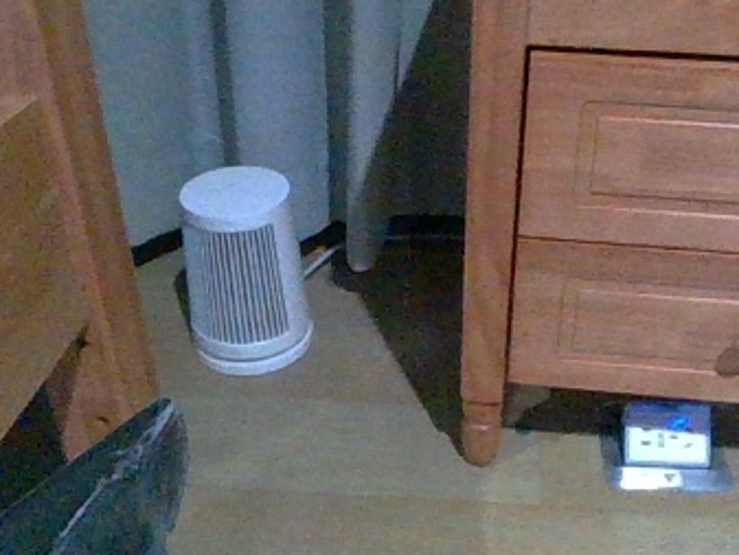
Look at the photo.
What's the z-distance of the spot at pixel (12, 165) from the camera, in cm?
The camera is 50.4 cm from the spot at pixel (12, 165).

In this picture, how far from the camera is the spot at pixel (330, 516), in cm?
It's 77.0 cm away.

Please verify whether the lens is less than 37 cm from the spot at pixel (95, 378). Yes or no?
No.

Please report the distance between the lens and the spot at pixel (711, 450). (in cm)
That's 79.6 cm.

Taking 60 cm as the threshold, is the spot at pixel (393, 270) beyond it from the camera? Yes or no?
Yes.

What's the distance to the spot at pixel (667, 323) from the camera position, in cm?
About 69.4 cm from the camera.

